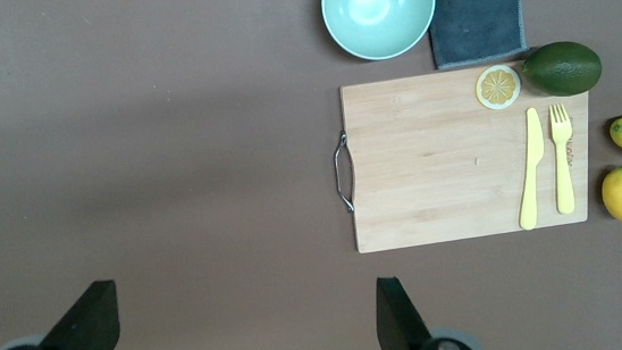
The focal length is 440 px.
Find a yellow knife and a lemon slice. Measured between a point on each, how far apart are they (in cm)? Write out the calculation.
Yellow knife: at (530, 168), depth ≈ 59.7 cm
Lemon slice: at (498, 86), depth ≈ 57.2 cm
Offset in the image plane ≈ 12.3 cm
Depth offset = 59.7 − 57.2 = 2.5 cm
Distance = √(offset in the image plane² + depth offset²) = √(12.3² + 2.5²) = 12.6 cm
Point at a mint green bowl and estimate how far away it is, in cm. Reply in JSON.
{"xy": [377, 0], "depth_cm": 54.8}
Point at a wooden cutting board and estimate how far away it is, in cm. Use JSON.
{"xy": [462, 159], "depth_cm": 59.3}
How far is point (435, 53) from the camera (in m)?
0.569
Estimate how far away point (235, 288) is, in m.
0.630
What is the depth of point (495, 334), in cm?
65.6
